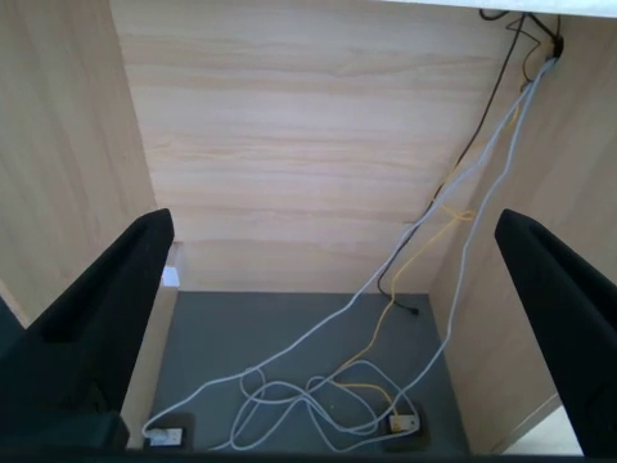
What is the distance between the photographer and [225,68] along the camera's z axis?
773mm

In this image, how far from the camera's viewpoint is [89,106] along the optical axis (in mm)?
632

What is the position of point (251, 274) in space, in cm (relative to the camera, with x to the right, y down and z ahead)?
(-15.3, 12.0, 116.4)

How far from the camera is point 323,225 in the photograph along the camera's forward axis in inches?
41.48

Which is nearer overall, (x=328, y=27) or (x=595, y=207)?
(x=595, y=207)

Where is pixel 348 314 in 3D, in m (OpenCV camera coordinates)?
(0.113, 0.232, 1.185)

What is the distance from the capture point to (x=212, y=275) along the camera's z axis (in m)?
1.161

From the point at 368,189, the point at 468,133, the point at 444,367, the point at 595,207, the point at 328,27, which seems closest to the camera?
the point at 595,207

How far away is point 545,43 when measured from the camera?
29.67 inches

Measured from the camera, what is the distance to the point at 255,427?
3.231 feet

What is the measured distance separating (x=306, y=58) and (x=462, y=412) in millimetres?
873

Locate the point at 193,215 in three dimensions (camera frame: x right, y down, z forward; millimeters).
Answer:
(-267, -34, 1009)

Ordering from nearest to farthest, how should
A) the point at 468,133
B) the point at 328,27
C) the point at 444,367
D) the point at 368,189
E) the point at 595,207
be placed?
1. the point at 595,207
2. the point at 328,27
3. the point at 468,133
4. the point at 368,189
5. the point at 444,367

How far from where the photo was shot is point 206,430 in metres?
0.973

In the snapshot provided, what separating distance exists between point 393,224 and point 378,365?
14.29 inches

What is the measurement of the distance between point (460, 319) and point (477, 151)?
1.340 feet

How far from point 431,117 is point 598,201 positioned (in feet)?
1.098

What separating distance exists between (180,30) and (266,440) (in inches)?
33.62

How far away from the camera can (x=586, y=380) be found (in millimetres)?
83

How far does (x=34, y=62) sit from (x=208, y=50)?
0.311 metres

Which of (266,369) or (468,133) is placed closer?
(468,133)

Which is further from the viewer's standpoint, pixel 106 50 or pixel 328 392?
pixel 328 392

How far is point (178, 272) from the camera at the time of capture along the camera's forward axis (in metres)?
1.031
